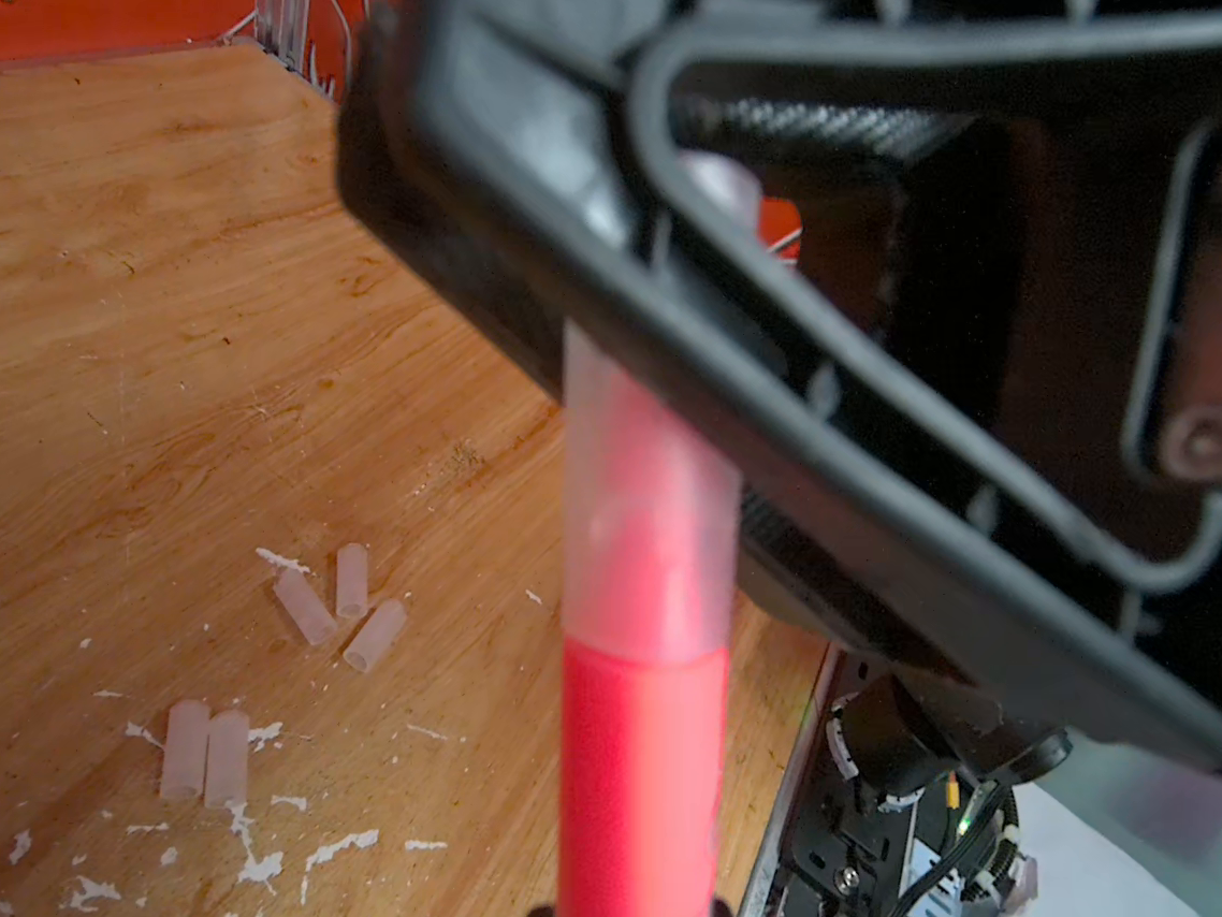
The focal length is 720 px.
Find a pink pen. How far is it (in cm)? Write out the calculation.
Location: (640, 801)
Opposite edges: (561, 761), (720, 764)
Size in the image = sqrt((720 - 561)^2 + (764 - 761)^2) = 159 px
Real size: about 1.6 cm
Depth = focal length * real size / size in the image = 720 * 1.6 / 159 = 7.2 cm
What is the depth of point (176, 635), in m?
0.338
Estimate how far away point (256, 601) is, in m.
0.364
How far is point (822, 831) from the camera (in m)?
0.413
